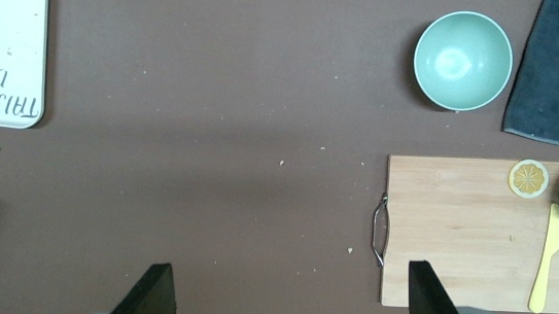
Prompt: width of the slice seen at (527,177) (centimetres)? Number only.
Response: 5.9

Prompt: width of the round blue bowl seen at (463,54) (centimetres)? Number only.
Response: 13.2

